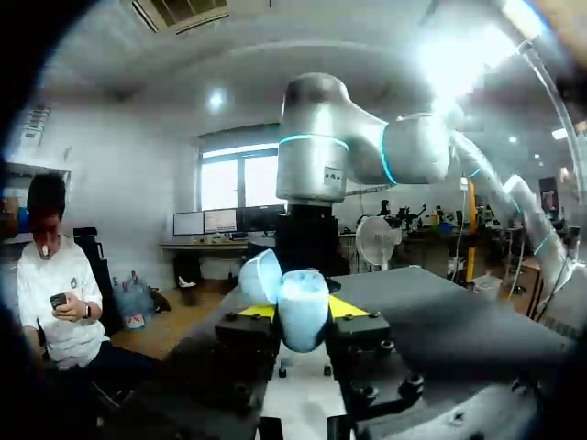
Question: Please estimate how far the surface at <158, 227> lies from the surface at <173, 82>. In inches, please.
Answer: Approximately 77.8 in.

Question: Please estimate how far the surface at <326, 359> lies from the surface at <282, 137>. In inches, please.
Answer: Approximately 12.4 in.

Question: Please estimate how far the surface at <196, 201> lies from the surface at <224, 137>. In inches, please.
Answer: Approximately 46.7 in.

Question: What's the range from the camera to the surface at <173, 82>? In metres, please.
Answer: Approximately 1.425 m.

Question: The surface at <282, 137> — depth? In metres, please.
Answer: Approximately 0.231 m.

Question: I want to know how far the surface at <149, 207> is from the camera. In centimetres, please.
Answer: Approximately 204.0 cm.

